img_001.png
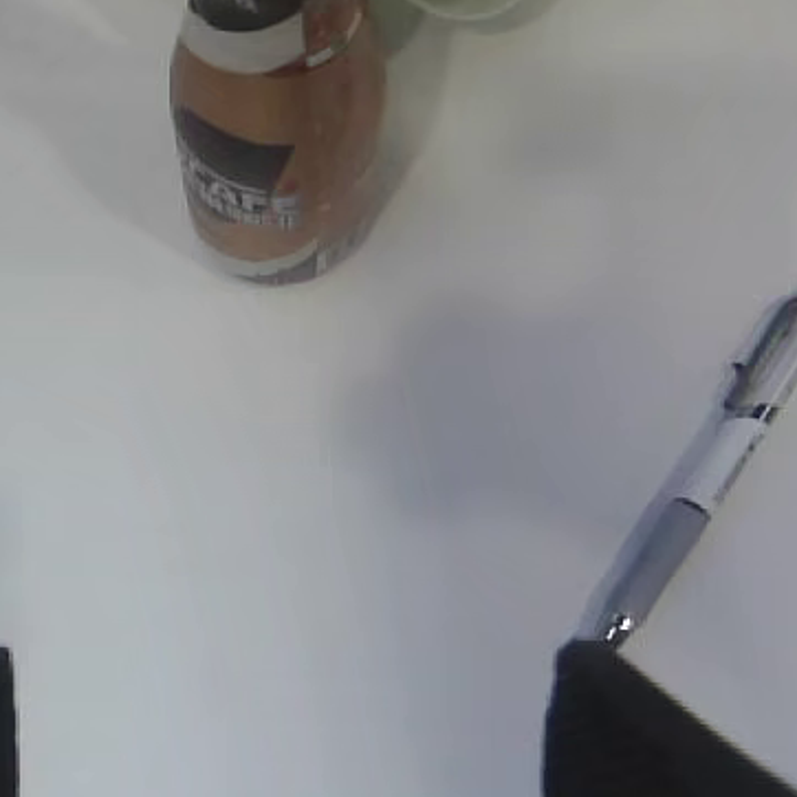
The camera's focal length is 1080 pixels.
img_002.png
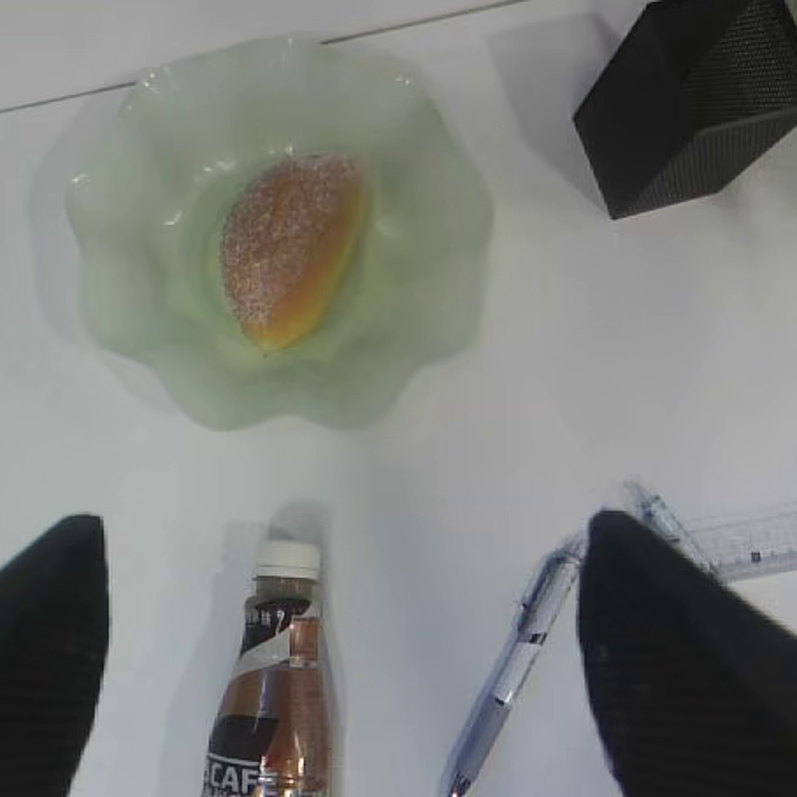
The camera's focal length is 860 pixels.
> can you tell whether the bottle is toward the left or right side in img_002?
left
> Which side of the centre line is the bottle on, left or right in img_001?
left
